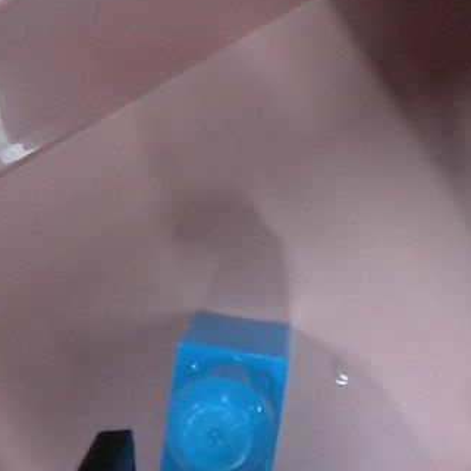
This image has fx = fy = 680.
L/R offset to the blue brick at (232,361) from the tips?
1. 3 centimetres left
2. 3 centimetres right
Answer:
1.
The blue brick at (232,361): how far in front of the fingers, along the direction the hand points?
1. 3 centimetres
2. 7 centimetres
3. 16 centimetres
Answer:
1.
